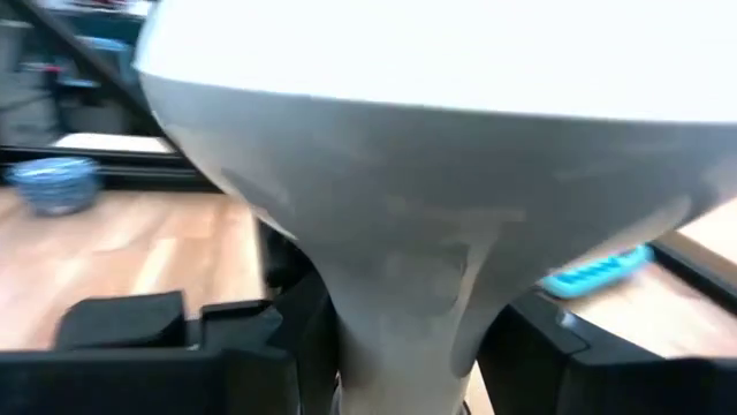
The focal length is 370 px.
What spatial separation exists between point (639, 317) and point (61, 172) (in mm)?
538

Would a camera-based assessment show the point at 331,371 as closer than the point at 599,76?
No

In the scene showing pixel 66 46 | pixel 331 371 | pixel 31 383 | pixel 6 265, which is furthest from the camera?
pixel 66 46

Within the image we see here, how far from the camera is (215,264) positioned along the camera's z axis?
0.314 meters

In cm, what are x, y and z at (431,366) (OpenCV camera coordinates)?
(1.2, 3.2, 7.6)

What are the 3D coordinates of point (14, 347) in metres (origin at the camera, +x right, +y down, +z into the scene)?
(-0.212, 0.082, 0.220)

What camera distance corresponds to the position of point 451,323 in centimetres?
6.8

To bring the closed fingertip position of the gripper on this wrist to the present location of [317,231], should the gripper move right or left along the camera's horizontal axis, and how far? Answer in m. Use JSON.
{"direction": "left", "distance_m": 0.019}

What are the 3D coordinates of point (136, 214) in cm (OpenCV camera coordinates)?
(-23.1, 0.7, 36.3)

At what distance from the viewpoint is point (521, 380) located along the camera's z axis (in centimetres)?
7.2

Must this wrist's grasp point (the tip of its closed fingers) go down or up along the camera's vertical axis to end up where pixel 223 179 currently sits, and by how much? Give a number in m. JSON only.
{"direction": "up", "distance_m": 0.023}

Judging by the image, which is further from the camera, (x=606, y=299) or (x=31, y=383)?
(x=606, y=299)

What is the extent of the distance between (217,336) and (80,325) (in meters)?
0.040

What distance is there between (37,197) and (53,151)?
11.0 centimetres

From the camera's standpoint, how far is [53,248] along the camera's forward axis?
303mm

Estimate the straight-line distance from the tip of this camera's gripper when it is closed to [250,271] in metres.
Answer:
0.235

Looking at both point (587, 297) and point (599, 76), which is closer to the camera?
point (599, 76)

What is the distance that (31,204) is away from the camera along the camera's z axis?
33.4 cm

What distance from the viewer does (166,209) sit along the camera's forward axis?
1.249 ft

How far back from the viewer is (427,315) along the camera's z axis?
6.6 cm

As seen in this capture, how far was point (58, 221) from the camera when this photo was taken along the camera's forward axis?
33.5 cm

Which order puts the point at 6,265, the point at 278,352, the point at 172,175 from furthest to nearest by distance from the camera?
the point at 172,175 → the point at 6,265 → the point at 278,352

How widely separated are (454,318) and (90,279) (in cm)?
31.0

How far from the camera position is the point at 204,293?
281 mm

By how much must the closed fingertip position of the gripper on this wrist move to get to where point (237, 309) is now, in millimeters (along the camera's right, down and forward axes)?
(-56, 16, 17)

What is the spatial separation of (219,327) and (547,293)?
0.998 feet

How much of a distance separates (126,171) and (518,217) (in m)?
0.459
